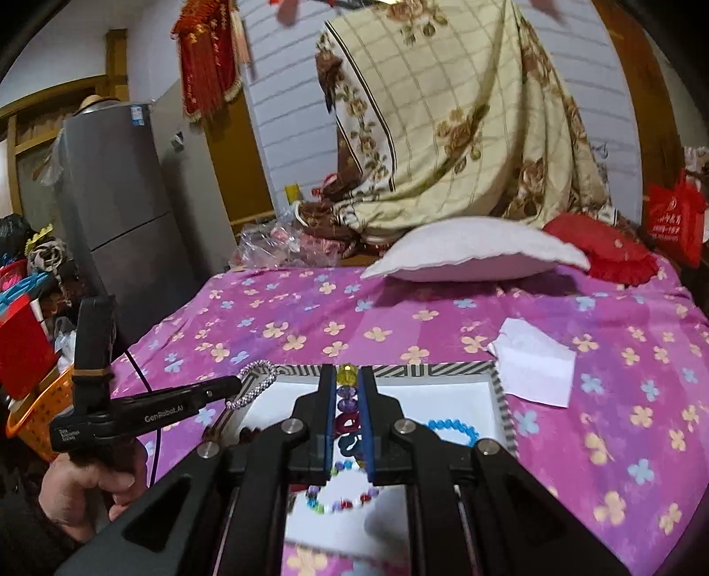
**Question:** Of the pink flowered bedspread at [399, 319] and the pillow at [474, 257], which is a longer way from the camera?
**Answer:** The pink flowered bedspread is farther.

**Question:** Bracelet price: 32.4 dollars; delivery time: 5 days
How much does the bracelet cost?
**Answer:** 32.4 dollars

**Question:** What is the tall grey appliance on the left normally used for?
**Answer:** Keeping food cold

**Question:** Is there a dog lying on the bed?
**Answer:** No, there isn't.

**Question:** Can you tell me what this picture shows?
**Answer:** A hand-held gripper is over a tray of colourful beaded jewellery on a flowery bedspread, with pillows, a draped blanket and a fridge behind.

